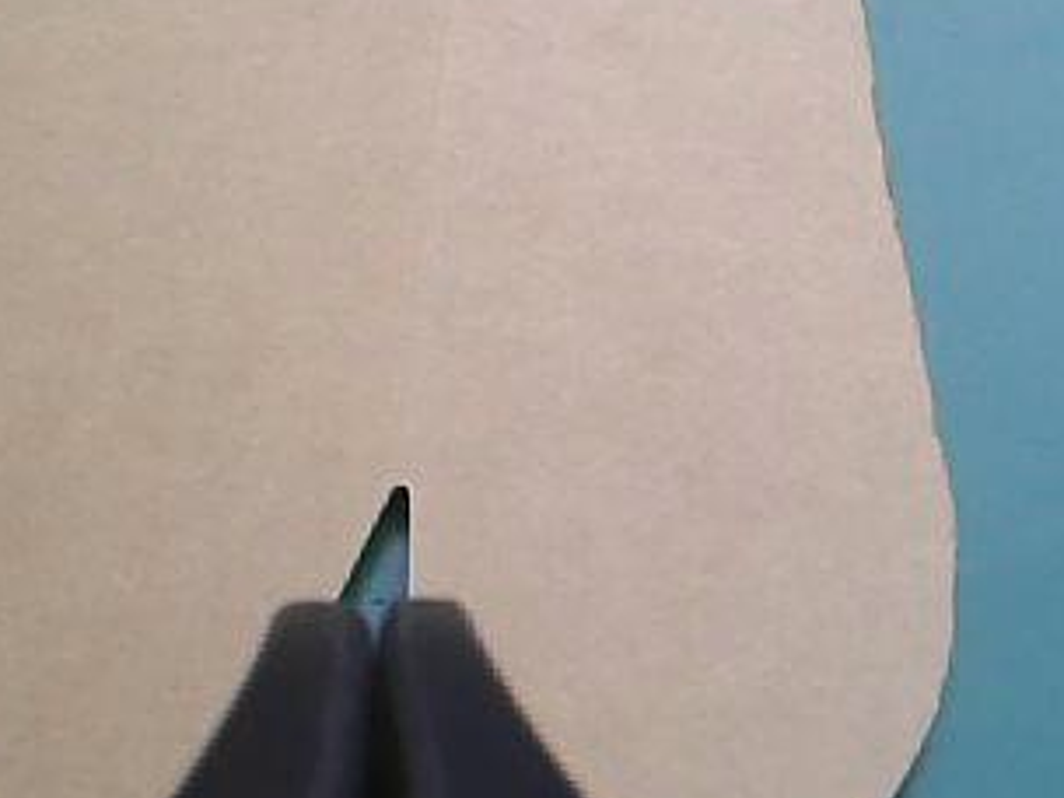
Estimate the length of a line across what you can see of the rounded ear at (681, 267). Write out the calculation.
Actual span ≈ 9.3 cm
Edges: (439, 267), (904, 267)
Span in pixels = 904 − 439 = 465 px
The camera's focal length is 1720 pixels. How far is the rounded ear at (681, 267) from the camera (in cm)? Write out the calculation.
Distance from the camera = focal length × actual span ÷ span in pixels = 1720 × 9.3 ÷ 465 = 34.4 cm
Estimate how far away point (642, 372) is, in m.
0.324
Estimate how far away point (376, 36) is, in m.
0.391
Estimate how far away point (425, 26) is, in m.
0.394
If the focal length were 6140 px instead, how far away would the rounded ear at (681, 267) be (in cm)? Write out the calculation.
Distance from the camera = focal length × actual span ÷ span in pixels = 6140 × 9.3 ÷ 465 = 122.8 cm
